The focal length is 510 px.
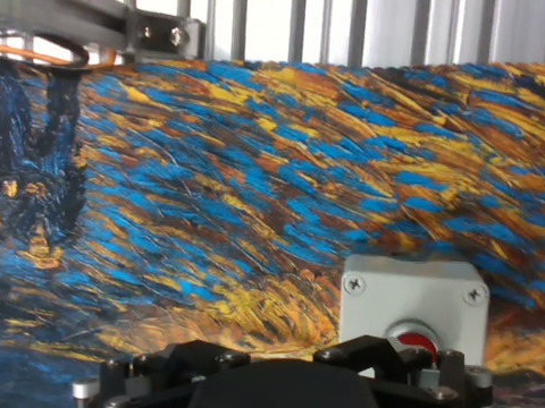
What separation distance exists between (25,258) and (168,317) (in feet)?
0.402

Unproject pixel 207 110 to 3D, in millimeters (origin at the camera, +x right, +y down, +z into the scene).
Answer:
(-45, -65, 359)

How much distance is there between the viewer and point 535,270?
324mm

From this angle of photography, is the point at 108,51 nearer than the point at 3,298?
Yes

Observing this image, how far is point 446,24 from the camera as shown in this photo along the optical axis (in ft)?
1.042

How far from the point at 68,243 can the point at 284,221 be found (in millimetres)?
168

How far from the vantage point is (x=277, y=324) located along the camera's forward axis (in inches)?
14.42

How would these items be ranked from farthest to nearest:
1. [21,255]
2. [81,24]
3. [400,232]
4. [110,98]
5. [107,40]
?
1. [21,255]
2. [110,98]
3. [400,232]
4. [107,40]
5. [81,24]

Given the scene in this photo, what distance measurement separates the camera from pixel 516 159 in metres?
0.318

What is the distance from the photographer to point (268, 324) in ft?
1.206

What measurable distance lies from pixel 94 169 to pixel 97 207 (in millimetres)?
29

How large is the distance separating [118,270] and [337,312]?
0.166 m

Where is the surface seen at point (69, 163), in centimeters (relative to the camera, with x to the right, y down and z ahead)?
(-15.0, -3.0, 38.7)

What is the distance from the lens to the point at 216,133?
1.180ft

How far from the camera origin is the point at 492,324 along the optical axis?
33.4 cm

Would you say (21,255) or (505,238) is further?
(21,255)

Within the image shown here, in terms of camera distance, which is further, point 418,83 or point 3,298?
point 3,298

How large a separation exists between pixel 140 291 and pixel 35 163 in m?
0.124

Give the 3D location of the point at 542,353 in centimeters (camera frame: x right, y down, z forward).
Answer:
(17.5, 9.7, 32.9)

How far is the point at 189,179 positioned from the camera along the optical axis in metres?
0.368

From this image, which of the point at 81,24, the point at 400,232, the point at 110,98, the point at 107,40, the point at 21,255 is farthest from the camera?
the point at 21,255

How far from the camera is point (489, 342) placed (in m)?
0.335

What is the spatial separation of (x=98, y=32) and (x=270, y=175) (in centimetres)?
13.8
